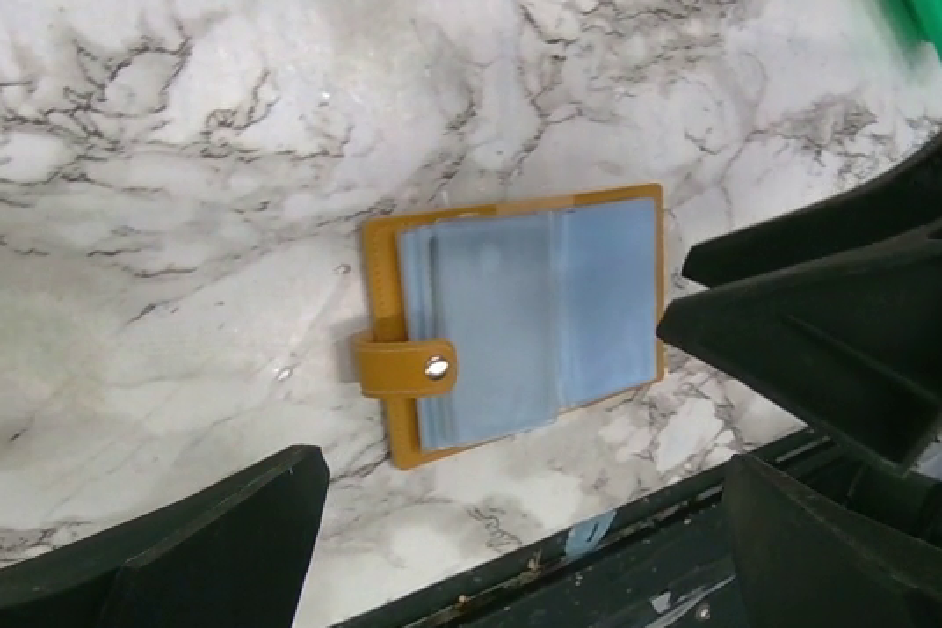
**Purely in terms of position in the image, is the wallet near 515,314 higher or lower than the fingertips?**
Higher

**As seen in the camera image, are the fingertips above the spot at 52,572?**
Yes

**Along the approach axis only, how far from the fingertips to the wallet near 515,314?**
Approx. 13.3 cm

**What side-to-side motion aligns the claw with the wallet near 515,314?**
0.7 cm left

